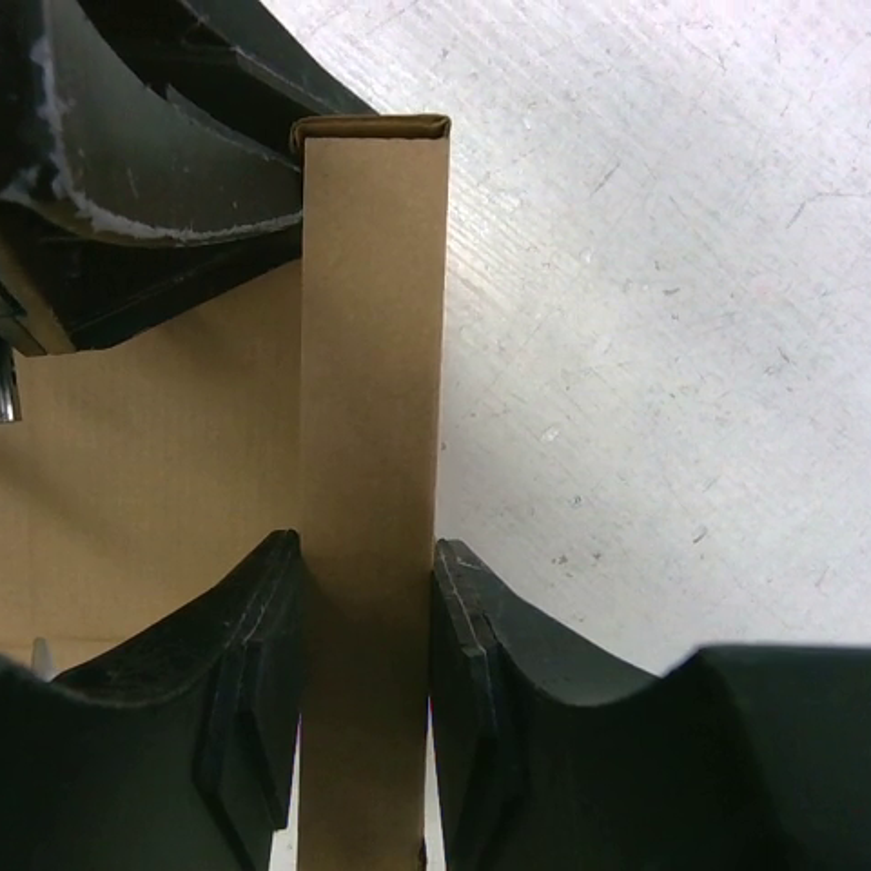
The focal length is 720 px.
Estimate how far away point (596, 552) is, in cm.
20.9
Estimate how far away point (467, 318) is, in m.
0.200
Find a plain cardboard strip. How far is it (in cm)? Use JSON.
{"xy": [374, 191], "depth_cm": 11.1}
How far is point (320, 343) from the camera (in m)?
0.117
